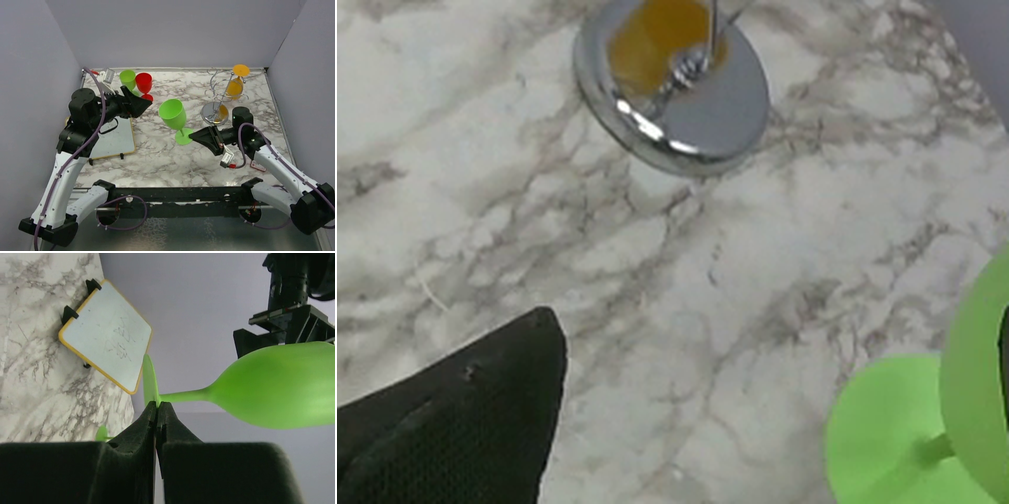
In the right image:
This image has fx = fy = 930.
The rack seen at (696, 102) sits 645 millimetres from the camera.
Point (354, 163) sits 535 millimetres from the camera.
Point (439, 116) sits 570 millimetres from the camera.
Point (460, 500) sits 112 millimetres from the camera.
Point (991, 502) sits 320 millimetres from the camera.
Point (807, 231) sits 678 millimetres from the camera.
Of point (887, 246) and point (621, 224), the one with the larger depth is point (887, 246).
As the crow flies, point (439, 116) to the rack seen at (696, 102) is 171 millimetres.
